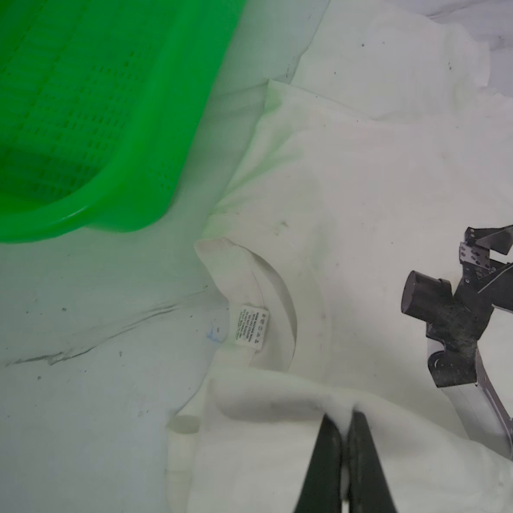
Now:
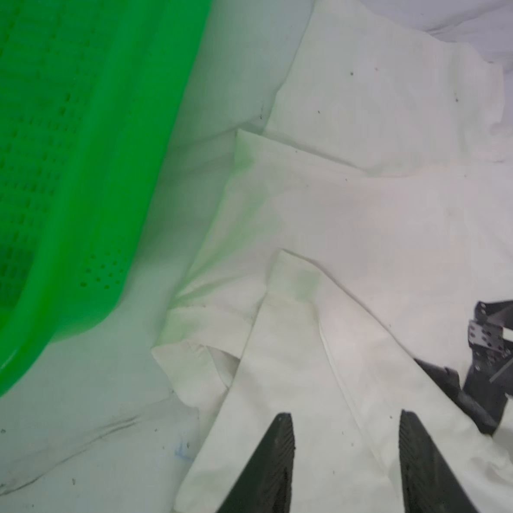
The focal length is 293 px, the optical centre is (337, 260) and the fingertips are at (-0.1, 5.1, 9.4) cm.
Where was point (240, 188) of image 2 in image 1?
[270, 125]
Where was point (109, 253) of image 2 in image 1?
[164, 166]
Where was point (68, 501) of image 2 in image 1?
[115, 369]
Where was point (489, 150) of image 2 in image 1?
[477, 107]
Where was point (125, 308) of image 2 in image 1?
[169, 219]
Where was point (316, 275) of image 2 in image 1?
[331, 196]
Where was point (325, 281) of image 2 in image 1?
[339, 201]
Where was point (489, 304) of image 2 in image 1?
[477, 229]
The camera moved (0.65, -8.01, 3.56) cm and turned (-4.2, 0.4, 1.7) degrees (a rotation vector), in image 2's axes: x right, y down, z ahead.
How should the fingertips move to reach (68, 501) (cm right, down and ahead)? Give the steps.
Match in image 1: (115, 369)
Lens distortion: small
Without the rotation = (115, 369) rotated by (4.2, -0.4, -1.7) degrees = (120, 352)
Parallax in y = 352 - 501 = -149 px
Pixels from centre = 352 - 260 = 92 px
Depth = (focal length * move down - pixels from centre * move ahead) / parallax = (293 * (-8.01) - 92 * 3.56) / (-149) = (-2346.93 - 327.52) / (-149) = -2674.45 / (-149) = 17.9 cm
Right of the camera ~ -16.6 cm
Down from the camera ~ 13.8 cm
From the fingertips = (right, down, depth) - fingertips = (-16.6, 13.8, 17.9) - (-0.1, 5.1, 9.4) = (-16.5, 8.7, 8.5) cm
Would the fingertips close on that exact spot? no
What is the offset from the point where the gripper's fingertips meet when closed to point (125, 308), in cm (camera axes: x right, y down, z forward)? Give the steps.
Match in image 1: (169, 219)
Lens distortion: small
Without the rotation = (169, 219) rotated by (4.2, -0.4, -1.7) degrees = (163, 202)
Parallax in y = 202 - 308 = -106 px
Pixels from centre = 202 - 260 = -58 px
Depth = (focal length * move down - pixels from centre * move ahead) / parallax = (293 * (-8.01) - (-58) * 3.56) / (-106) = (-2346.93 - (-206.48)) / (-106) = -2140.45 / (-106) = 20.2 cm
Right of the camera ~ -14.8 cm
Down from the camera ~ 3.1 cm
From the fingertips = (right, down, depth) - fingertips = (-14.8, 3.1, 20.2) - (-0.1, 5.1, 9.4) = (-14.7, -2.0, 10.8) cm
Would the fingertips close on that exact spot? no
